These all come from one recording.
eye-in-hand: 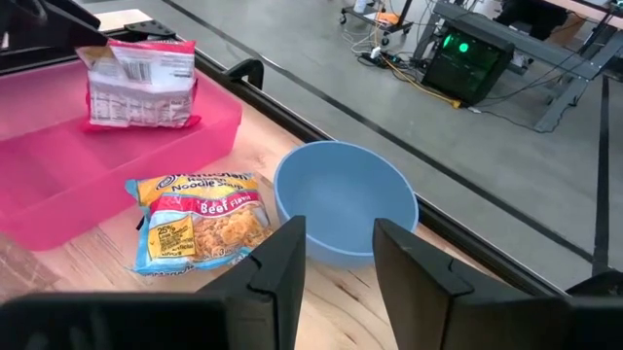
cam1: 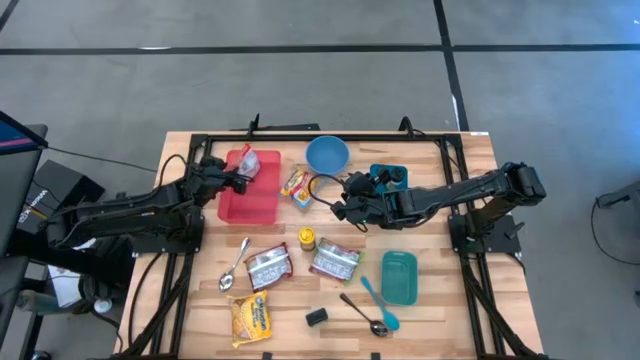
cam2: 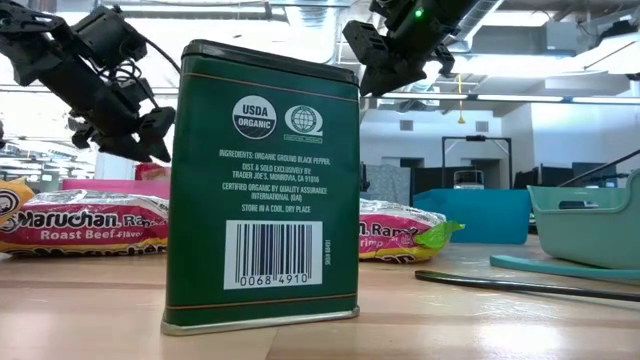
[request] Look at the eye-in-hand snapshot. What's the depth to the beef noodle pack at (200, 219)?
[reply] The beef noodle pack at (200, 219) sits about 28.7 cm away.
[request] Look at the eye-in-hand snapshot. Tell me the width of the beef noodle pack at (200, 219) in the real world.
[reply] 11.3 cm or so.
